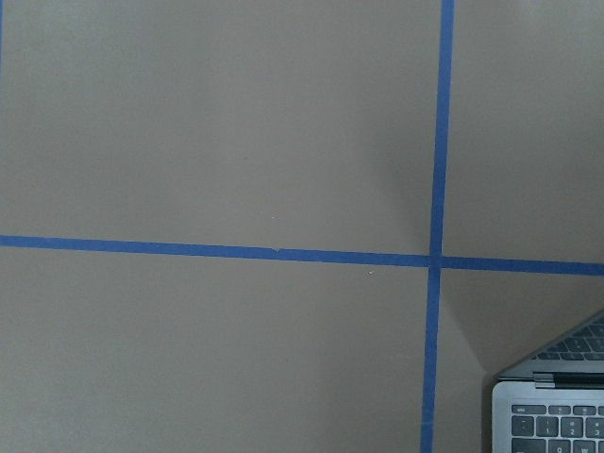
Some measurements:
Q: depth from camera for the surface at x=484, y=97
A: Depth: 36.1 cm.
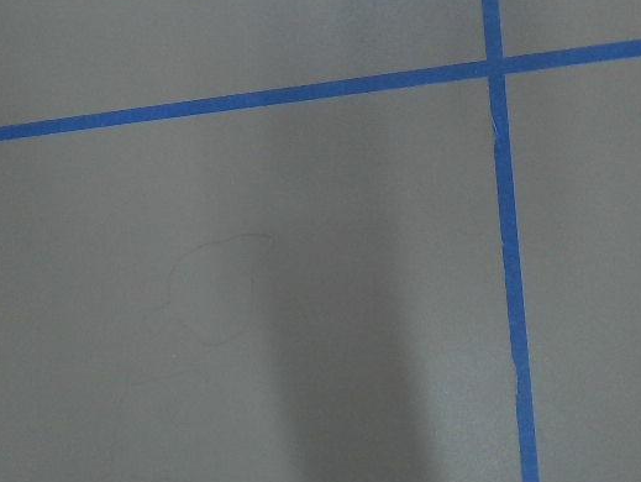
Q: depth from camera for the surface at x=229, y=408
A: Depth: 39.6 cm.
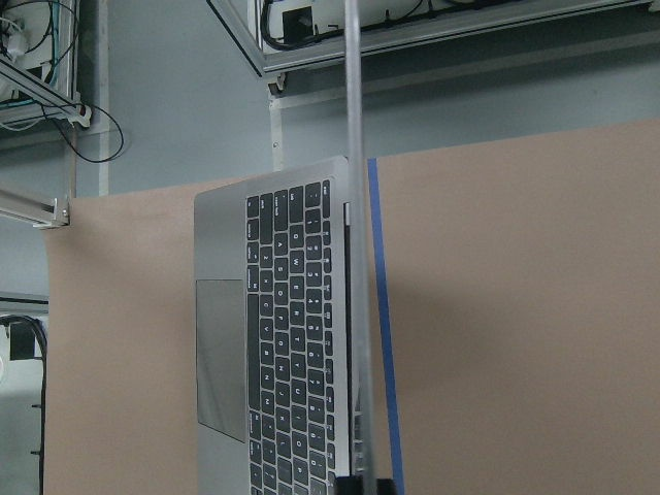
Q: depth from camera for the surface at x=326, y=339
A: Depth: 31.8 cm.
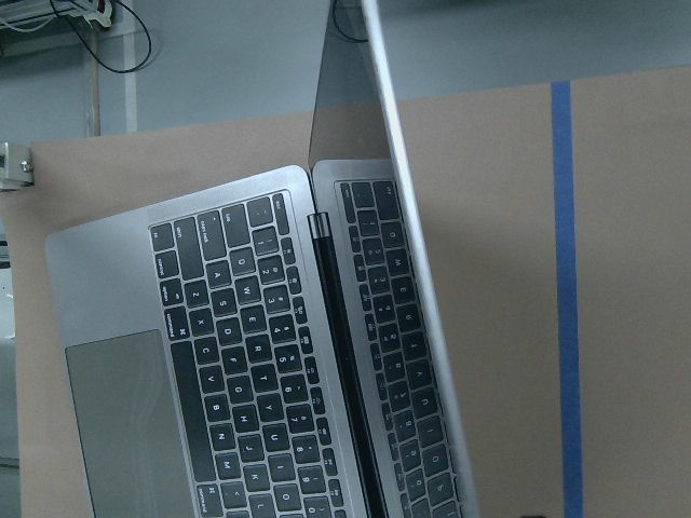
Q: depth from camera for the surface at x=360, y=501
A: Depth: 30.9 cm.
